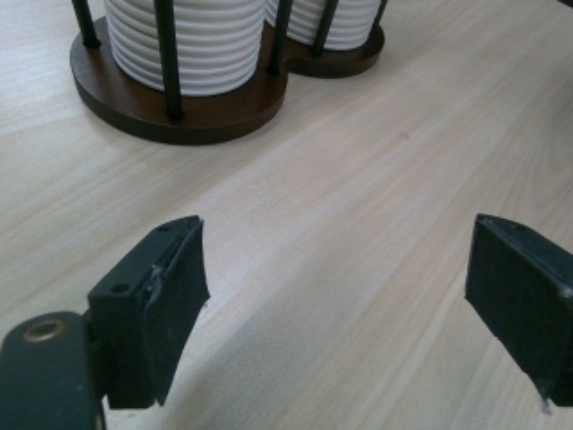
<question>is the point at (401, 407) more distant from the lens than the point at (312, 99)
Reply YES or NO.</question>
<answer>NO</answer>
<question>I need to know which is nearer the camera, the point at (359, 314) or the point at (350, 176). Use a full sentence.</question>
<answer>Of the point at (350, 176) and the point at (359, 314), the one nearer the lens is the point at (359, 314).</answer>
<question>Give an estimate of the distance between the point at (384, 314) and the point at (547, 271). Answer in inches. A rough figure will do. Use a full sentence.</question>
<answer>The actual distance between the point at (384, 314) and the point at (547, 271) is close to 3 inches.</answer>
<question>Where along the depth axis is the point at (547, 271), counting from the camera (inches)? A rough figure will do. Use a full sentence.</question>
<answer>The camera depth at the point at (547, 271) is 3 inches.</answer>
